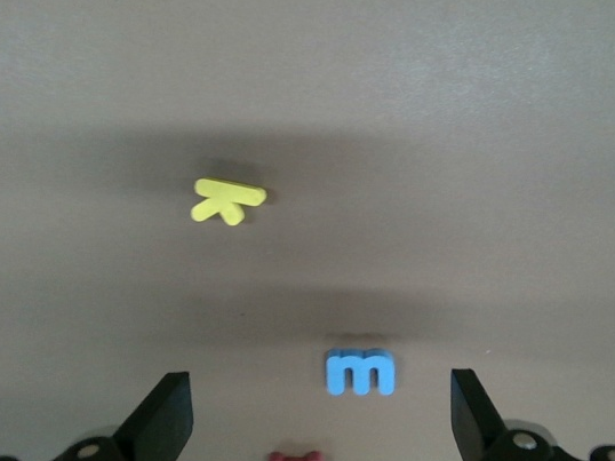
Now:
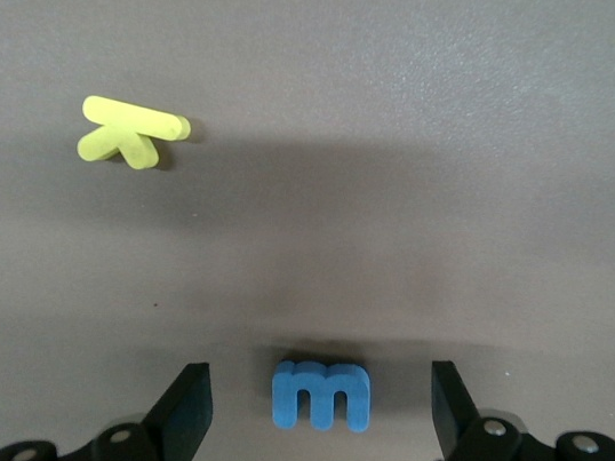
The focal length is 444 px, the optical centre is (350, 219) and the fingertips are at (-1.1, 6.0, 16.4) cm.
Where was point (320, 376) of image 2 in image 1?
[359, 358]
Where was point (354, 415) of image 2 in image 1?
[384, 383]
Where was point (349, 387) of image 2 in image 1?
[379, 364]
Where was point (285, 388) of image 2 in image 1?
[335, 367]
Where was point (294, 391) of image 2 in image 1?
[342, 369]
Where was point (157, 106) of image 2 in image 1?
[244, 181]
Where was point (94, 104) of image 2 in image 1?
[203, 183]
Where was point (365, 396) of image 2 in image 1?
[391, 370]
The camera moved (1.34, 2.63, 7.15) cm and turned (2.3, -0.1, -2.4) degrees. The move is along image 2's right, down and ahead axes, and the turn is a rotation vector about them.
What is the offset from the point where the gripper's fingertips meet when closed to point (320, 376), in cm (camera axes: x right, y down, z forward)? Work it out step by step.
Same point in image 1: (359, 358)
Lens distortion: small
With the camera's turn undone = (359, 358) rotated by (-2.3, 0.1, 2.4) degrees = (354, 378)
Parallax in x = 354 - 320 = 34 px
Pixels from centre = 354 - 350 = 4 px
Depth = (focal length * move right - pixels from centre * move ahead) / parallax = (444 * 1.34 - 4 * 7.15) / 34 = (594.96 - 28.6) / 34 = 566.36 / 34 = 16.7 cm
Right of the camera = (x - centre x) * depth / focal length = (320 - 350) * 16.7 / 444 = -1.1 cm
Down from the camera = (y - centre y) * depth / focal length = (376 - 219) * 16.7 / 444 = 5.9 cm
From the fingertips = (right, down, depth) - fingertips = (-1.1, 5.9, 16.7) - (-1.1, 6.0, 16.4) = (0.0, -0.1, 0.3) cm
Between the fingers? yes
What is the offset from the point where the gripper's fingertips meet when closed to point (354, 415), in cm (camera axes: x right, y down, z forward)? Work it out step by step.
Same point in image 1: (384, 383)
Lens distortion: small
With the camera's turn undone = (384, 383) rotated by (-2.3, 0.1, 2.4) degrees = (378, 405)
Parallax in x = 378 - 354 = 24 px
Pixels from centre = 378 - 350 = 28 px
Depth = (focal length * move right - pixels from centre * move ahead) / parallax = (444 * 1.34 - 28 * 7.15) / 24 = (594.96 - 200.2) / 24 = 394.76 / 24 = 16.4 cm
Right of the camera = (x - centre x) * depth / focal length = (354 - 350) * 16.4 / 444 = 0.1 cm
Down from the camera = (y - centre y) * depth / focal length = (415 - 219) * 16.4 / 444 = 7.2 cm
From the fingertips = (right, down, depth) - fingertips = (0.1, 7.2, 16.4) - (-1.1, 6.0, 16.4) = (1.2, 1.2, 0.0) cm
Between the fingers? maybe
